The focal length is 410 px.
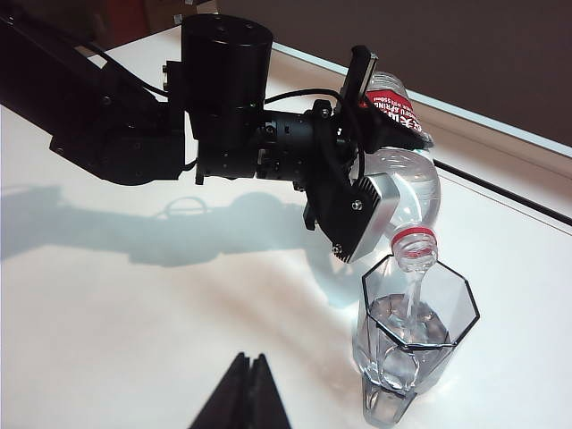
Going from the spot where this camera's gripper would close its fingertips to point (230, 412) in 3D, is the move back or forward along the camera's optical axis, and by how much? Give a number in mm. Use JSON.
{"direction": "back", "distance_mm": 17}

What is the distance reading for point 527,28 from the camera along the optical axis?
0.51 meters

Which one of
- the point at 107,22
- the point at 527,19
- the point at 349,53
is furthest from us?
the point at 107,22

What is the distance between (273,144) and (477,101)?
435 millimetres

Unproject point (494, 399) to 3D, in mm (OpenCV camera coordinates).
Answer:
(169, 155, 339)

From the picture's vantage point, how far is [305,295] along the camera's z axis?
413 millimetres

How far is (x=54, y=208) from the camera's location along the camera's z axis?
1.661 feet

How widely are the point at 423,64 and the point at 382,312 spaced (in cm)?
45.1

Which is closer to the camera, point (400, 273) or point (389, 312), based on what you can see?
point (400, 273)

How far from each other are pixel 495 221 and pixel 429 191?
0.781ft

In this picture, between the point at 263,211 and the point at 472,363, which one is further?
the point at 263,211

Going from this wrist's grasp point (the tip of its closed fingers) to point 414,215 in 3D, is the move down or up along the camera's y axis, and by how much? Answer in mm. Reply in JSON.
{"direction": "up", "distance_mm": 35}

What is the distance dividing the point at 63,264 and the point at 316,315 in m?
0.28

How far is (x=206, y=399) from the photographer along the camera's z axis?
13.40 inches

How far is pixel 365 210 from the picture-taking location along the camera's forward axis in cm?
27.8

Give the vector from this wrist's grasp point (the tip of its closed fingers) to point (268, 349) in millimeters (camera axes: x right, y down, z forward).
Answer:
(-12, 87, 276)

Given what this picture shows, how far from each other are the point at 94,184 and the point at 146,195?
0.08m

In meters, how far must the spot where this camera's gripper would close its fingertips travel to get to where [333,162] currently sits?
0.22

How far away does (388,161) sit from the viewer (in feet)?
1.01

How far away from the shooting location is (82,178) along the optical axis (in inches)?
21.60

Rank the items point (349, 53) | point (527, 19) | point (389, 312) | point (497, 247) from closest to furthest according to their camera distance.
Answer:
point (389, 312), point (497, 247), point (527, 19), point (349, 53)

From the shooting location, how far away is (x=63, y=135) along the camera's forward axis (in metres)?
0.29

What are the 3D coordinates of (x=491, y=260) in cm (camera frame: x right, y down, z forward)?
(21.8, 5.2, 44.6)

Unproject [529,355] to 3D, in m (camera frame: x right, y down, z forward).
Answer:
(0.214, 0.128, 0.367)

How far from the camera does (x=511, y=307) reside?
0.40m

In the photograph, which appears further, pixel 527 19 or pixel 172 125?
pixel 527 19

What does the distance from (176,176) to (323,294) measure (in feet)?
0.62
